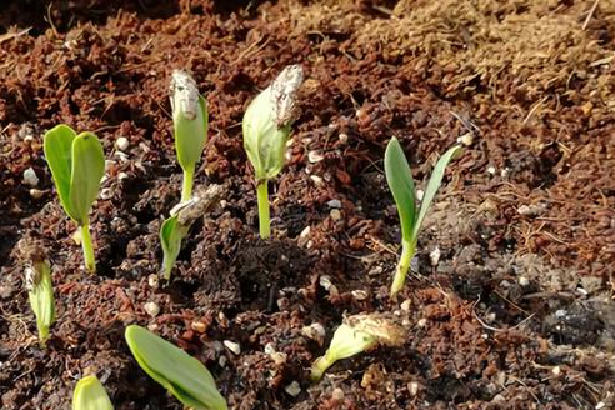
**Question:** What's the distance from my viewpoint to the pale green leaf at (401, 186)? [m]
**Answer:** 0.322 m

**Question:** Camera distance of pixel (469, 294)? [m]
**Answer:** 0.342 m

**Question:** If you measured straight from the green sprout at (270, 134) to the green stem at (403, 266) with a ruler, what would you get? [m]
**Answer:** 0.046 m

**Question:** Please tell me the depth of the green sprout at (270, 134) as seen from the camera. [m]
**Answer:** 0.329 m

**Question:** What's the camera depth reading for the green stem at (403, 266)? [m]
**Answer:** 0.331 m

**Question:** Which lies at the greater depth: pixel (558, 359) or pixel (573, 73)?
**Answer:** pixel (573, 73)

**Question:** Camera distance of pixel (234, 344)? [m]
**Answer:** 0.324 m

